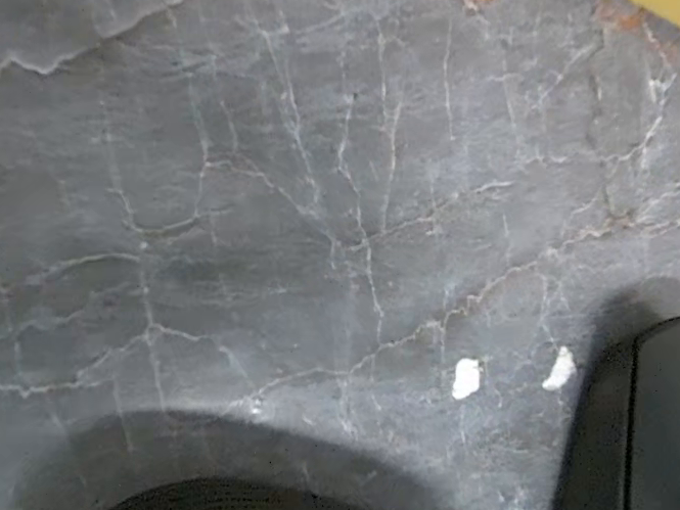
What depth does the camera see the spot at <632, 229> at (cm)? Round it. 18
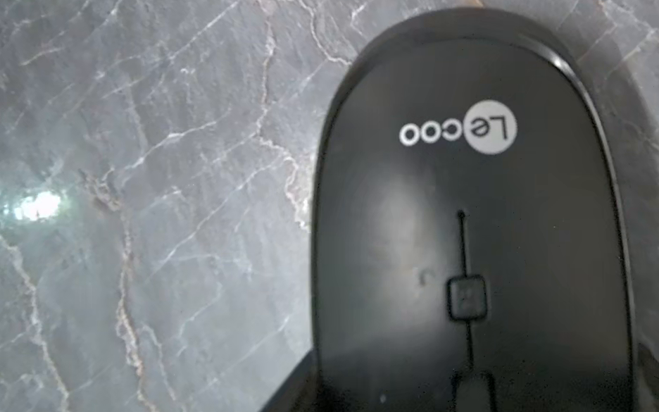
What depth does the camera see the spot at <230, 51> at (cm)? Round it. 14
